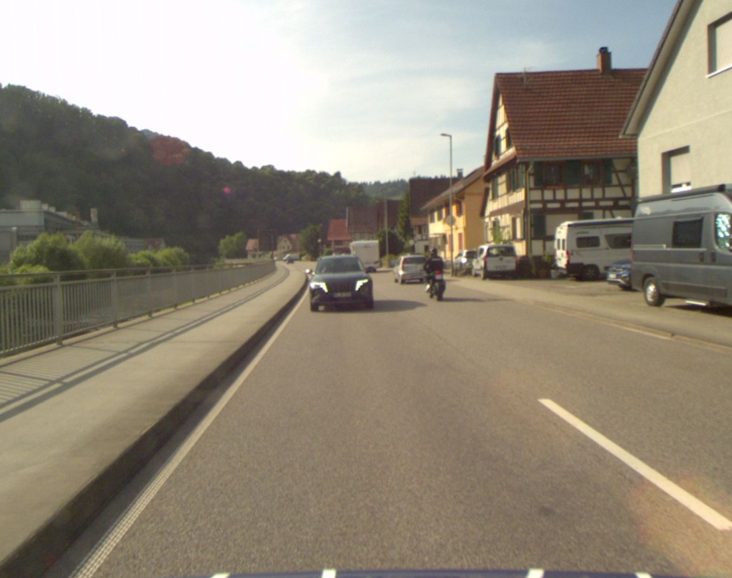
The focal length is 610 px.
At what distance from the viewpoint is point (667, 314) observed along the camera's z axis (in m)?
13.6

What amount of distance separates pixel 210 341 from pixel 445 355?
437 centimetres

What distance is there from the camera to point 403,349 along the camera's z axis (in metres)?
10.9

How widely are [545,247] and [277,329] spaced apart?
758 inches

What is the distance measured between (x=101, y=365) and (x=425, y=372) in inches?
184

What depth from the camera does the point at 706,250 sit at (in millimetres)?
12079

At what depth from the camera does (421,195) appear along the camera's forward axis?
7376 centimetres

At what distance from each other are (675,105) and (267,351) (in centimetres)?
1346

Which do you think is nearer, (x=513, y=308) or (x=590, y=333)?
(x=590, y=333)

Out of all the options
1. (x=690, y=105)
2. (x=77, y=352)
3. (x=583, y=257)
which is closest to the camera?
(x=77, y=352)

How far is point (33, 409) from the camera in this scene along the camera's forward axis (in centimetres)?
619

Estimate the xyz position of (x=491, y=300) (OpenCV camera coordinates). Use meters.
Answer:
(4.06, 0.35, 20.42)

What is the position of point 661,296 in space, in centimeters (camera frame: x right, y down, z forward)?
(641, 14, 1383)

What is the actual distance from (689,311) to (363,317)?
7.83m

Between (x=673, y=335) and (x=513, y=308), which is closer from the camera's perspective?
(x=673, y=335)

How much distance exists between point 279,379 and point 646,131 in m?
15.2

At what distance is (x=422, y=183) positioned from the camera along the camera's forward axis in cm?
7517

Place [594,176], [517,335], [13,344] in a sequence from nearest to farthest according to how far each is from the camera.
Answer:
1. [13,344]
2. [517,335]
3. [594,176]

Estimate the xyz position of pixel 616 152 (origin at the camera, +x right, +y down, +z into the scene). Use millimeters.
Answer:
(11854, -6541, 29698)

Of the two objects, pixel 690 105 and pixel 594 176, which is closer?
pixel 690 105

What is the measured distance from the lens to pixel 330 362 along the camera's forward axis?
32.3ft

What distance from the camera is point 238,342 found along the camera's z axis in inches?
437

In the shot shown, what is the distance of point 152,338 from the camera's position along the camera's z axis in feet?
37.9
